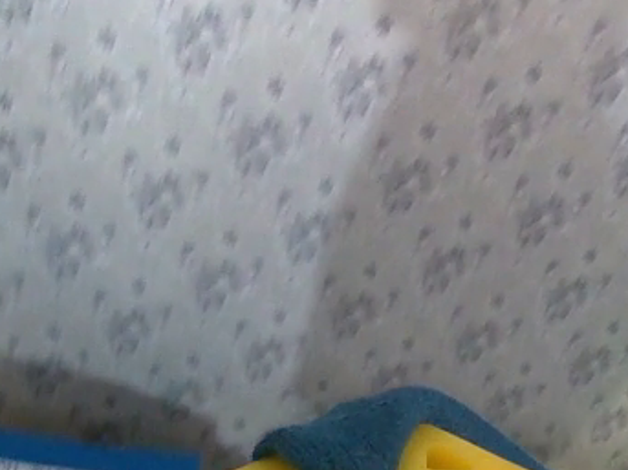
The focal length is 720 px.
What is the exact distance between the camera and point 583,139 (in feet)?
1.737

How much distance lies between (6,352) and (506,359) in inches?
16.87

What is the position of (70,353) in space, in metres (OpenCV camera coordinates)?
(-0.203, 0.099, 0.623)

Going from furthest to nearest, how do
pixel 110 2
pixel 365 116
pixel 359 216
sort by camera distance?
1. pixel 359 216
2. pixel 365 116
3. pixel 110 2

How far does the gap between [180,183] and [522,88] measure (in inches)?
10.27

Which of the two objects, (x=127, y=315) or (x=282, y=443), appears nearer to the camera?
(x=282, y=443)

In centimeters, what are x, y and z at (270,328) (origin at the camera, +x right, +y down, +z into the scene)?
(-3.6, 7.8, 61.5)

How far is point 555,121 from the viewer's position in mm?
521

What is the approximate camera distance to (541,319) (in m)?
0.620

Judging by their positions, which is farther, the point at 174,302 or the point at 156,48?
the point at 174,302

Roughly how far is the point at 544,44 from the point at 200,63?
24.0 cm

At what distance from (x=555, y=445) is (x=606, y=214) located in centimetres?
26.5

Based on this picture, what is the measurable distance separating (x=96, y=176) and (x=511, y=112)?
0.308m

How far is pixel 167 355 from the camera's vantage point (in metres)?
0.628

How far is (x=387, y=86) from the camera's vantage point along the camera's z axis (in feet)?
1.651

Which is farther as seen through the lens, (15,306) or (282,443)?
(15,306)

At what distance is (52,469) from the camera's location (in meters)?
0.540

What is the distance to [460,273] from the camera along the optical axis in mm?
591

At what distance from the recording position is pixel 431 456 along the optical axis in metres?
0.082

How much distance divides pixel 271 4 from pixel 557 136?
0.761 feet

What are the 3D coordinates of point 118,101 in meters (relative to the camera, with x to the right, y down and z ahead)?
(-0.135, -0.093, 0.505)

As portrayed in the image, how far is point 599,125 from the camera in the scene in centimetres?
52.3

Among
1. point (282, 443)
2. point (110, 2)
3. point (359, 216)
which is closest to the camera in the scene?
point (282, 443)
